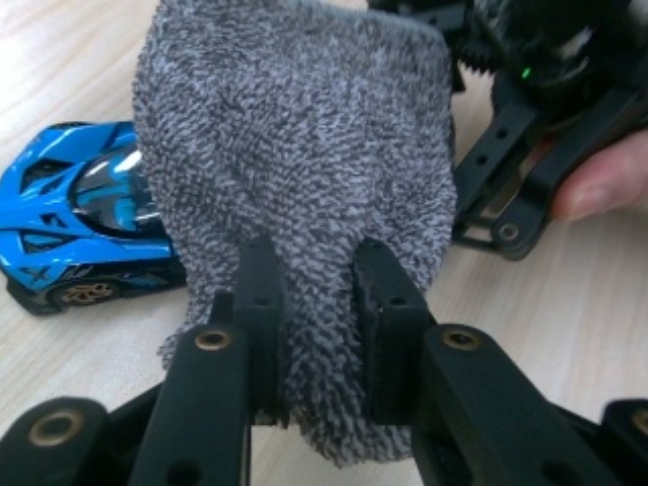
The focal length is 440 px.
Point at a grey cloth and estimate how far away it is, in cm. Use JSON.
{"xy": [294, 88], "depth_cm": 12.6}
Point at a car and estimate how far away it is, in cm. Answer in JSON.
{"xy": [82, 252], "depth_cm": 14.6}
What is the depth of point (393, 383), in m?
0.078
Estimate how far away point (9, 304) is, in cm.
15.7
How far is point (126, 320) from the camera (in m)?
0.160
